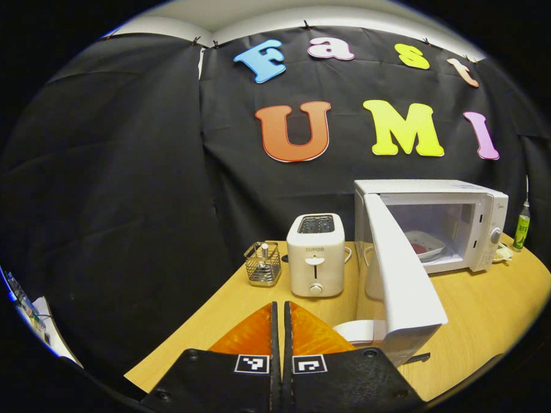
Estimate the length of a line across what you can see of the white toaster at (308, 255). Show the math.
True span ≈ 11.3 cm
Opposite edges: (288, 256), (344, 254)
Span in the image = √((344 - 288)² + (256 - 254)²) = 56 px
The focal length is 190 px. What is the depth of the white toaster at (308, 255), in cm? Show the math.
Depth = focal length · true span / span in the image = 190 · 11.3 / 56 = 38.3 cm
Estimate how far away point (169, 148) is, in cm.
58.7
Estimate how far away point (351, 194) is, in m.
0.704
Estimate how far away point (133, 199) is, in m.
0.513
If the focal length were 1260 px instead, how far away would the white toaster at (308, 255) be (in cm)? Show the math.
Depth = focal length · true span / span in the image = 1260 · 11.3 / 56 = 254.2 cm
